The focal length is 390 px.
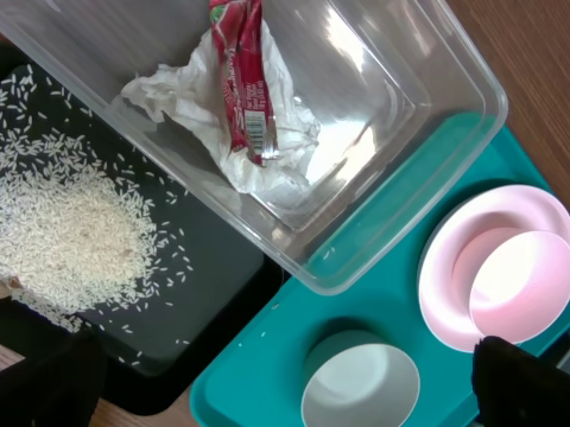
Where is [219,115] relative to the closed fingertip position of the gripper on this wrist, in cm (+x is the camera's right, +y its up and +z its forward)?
(-4.6, 10.2, 17.4)

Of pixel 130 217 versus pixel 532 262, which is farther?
pixel 532 262

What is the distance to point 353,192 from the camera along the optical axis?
35.2 cm

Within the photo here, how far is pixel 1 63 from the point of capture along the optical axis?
0.277 meters

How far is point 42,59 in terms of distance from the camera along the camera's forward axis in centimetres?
20.1

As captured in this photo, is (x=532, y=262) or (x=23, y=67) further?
(x=532, y=262)

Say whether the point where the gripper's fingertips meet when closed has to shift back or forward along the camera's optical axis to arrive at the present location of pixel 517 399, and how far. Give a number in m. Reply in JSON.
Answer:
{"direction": "back", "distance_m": 0.018}

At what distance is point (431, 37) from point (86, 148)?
0.268 m

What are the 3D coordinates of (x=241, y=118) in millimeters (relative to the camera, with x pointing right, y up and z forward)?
(-30, 67, 271)

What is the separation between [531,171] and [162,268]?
1.217 ft

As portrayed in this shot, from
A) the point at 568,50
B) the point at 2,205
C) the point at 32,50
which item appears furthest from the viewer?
the point at 568,50

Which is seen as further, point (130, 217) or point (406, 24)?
point (130, 217)

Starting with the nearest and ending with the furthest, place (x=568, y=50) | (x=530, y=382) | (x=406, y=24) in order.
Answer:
(x=530, y=382), (x=406, y=24), (x=568, y=50)

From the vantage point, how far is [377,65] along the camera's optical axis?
0.328 meters

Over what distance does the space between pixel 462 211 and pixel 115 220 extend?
12.41 inches

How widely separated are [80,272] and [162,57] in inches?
7.47

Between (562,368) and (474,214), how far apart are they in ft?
0.745

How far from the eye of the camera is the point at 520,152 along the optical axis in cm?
37.2

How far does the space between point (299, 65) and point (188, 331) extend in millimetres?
259

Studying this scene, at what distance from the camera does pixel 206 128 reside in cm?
26.8

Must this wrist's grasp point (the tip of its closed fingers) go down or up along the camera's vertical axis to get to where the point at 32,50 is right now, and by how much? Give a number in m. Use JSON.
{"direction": "up", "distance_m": 0.118}

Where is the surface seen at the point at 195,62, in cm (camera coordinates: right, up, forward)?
(-6.0, 10.1, 25.9)

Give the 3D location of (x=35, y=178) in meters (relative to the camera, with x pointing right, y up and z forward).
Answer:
(-0.194, 0.027, 0.301)

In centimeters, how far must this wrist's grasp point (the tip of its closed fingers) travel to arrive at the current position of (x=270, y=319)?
29.0

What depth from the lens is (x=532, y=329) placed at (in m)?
0.409

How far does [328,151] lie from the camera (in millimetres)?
339

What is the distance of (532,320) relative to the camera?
0.410 metres
